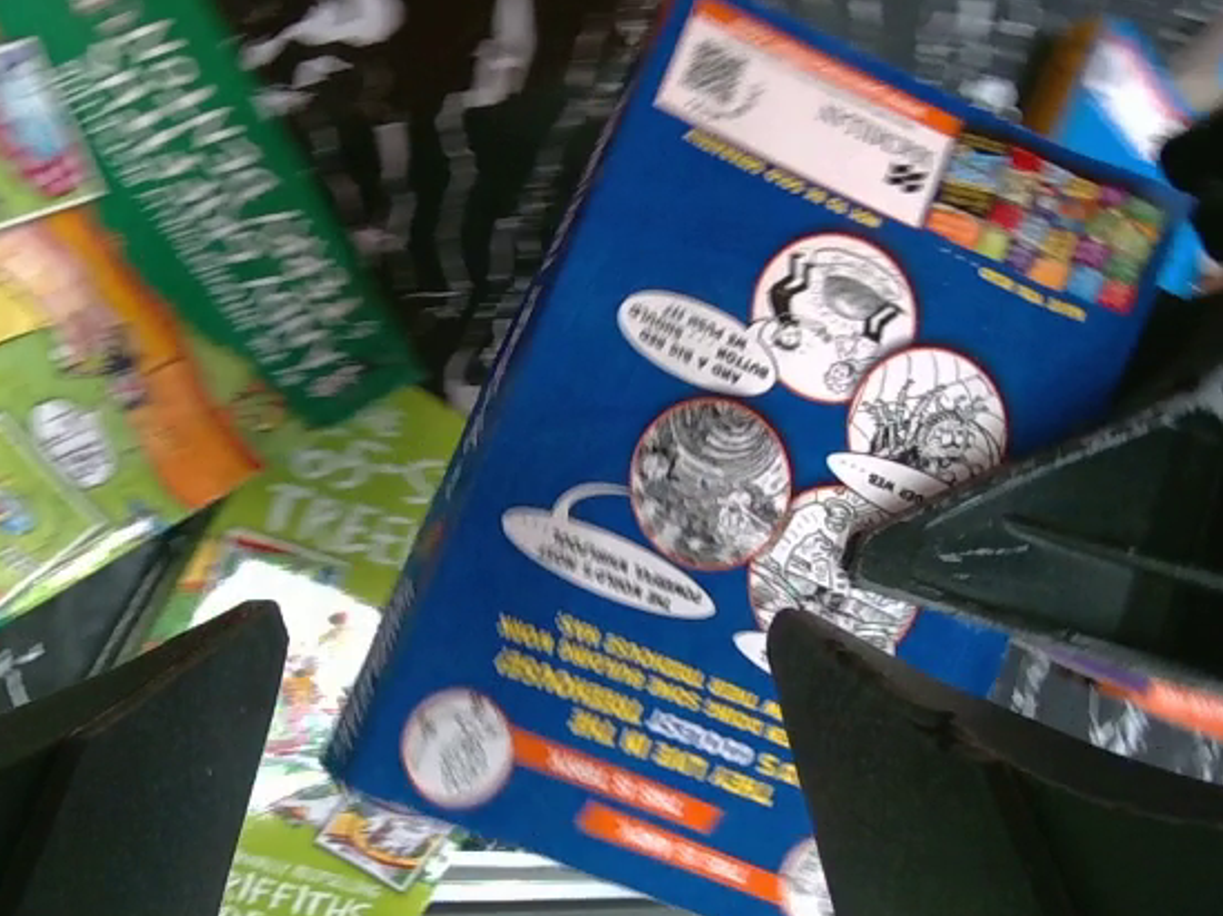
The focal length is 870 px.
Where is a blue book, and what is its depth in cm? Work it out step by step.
Pixel: (832, 293)
Endpoints: (590, 869), (936, 91)
Size in the image = √((936 - 590)² + (869 - 91)²) = 851 px
Actual size ≈ 19.5 cm
Depth = focal length × actual size / size in the image = 870 × 19.5 / 851 = 19.9 cm
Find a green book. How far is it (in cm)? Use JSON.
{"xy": [337, 868], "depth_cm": 29.9}
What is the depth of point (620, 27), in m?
0.312
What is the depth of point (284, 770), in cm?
28.7
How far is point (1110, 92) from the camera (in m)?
0.408
